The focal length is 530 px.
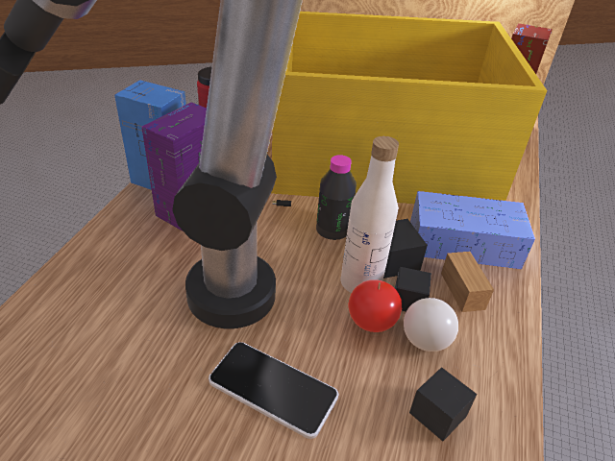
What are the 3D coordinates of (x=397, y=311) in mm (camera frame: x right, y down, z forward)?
(113, 103, 675)

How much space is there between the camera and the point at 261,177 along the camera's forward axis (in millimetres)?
610

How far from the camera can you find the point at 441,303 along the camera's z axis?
26.06 inches

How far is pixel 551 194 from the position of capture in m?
2.352

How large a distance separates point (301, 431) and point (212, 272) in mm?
219

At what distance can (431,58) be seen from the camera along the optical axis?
1.058 metres

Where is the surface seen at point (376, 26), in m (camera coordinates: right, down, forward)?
(0.131, -0.391, 1.022)

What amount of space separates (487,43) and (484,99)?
296 mm

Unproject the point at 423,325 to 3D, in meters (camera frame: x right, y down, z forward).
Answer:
(0.139, 0.114, 0.648)

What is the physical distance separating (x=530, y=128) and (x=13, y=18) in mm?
711

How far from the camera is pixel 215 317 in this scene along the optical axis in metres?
0.674

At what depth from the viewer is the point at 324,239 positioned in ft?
2.764

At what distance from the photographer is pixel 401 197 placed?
0.923 m

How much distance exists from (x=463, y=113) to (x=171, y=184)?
45.6 cm

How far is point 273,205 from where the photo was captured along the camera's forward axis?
35.60 inches

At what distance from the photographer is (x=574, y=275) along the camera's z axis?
196.2 cm

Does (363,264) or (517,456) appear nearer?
(517,456)

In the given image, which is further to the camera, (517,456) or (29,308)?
(29,308)

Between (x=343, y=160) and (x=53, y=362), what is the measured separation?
475mm
